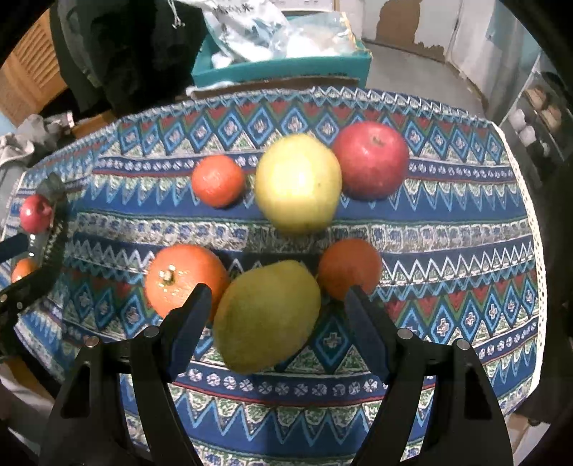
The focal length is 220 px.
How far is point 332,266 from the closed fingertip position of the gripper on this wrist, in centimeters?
4.1

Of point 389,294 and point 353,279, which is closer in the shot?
point 353,279

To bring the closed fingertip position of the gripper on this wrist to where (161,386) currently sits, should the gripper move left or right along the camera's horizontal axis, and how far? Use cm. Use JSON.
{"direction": "left", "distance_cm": 3.5}

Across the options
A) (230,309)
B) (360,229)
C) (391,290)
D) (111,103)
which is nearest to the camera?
(230,309)

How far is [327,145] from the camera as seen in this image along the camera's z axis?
0.213 metres

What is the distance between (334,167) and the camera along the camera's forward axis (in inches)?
5.89

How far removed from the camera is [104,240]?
185 millimetres

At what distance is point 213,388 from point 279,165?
18.0 cm

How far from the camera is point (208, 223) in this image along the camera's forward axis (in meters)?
0.199

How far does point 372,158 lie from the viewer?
0.149 metres

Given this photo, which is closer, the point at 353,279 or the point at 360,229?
the point at 353,279

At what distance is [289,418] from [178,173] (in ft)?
0.831

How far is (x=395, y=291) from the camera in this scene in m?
0.164

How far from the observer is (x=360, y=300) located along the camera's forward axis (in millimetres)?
93

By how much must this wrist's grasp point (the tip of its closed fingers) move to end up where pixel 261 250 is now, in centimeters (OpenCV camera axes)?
(-1.5, -2.1, 5.8)

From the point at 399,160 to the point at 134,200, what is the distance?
26.0 cm

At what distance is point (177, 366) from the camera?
65 millimetres

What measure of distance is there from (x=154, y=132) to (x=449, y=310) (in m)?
0.378

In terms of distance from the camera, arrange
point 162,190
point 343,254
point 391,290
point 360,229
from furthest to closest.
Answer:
point 162,190 > point 360,229 > point 391,290 > point 343,254

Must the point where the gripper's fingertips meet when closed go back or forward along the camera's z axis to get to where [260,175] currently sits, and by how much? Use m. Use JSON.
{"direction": "forward", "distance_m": 0.026}

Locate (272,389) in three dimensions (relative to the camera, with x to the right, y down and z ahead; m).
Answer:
(-0.004, 0.121, 0.139)

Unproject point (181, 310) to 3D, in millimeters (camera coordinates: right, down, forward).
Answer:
(-41, 34, 86)

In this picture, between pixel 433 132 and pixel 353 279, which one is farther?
pixel 433 132

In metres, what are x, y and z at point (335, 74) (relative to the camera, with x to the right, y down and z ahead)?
(0.112, -0.301, 0.333)

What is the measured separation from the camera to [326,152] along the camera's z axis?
15.0 cm

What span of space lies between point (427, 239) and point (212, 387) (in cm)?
23.0

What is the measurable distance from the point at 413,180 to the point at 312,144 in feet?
0.412
